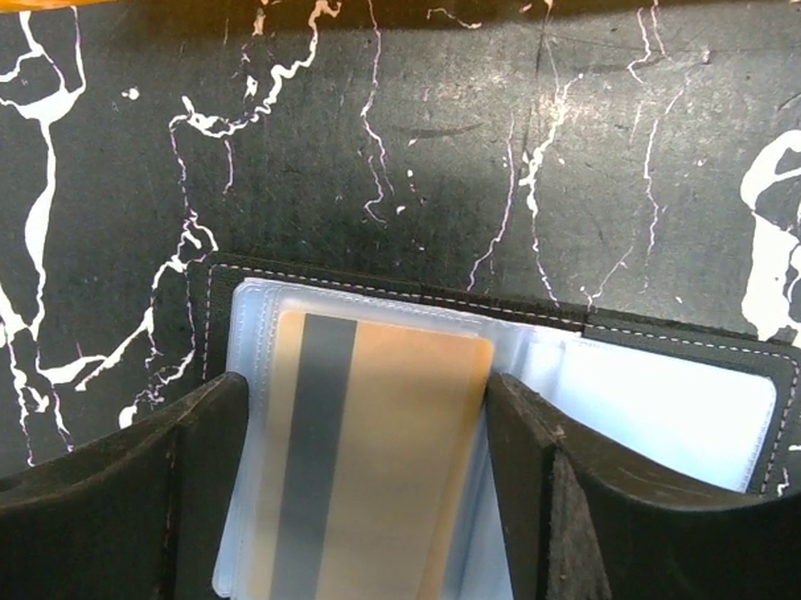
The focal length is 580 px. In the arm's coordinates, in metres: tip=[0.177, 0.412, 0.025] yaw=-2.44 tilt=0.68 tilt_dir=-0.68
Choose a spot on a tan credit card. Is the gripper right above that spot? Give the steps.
Tan credit card: at (374, 385)
Going straight down, the gripper lands at: (363, 386)
Gap right in the image ≈ 0.003 m
Gap up in the image ≈ 0.000 m
Image right, in the arm's axes = (cos(yaw), sin(yaw)) = (cos(-2.44), sin(-2.44)) = (-0.764, -0.645)
Image up, in the arm's axes = (-sin(yaw), cos(yaw)) = (0.645, -0.764)
Move = gap right × image right + gap up × image up = 0.003 × (-0.764, -0.645) + 0.000 × (0.645, -0.764) = (-0.002, -0.002) m
Target = tip + move = (0.177, 0.412) + (-0.002, -0.002) = (0.175, 0.410) m
Distance to move = √((-0.002)² + (-0.002)²) = 0.003 m
Lined up (within 0.02 m)? 0.003 < 0.02, so yes
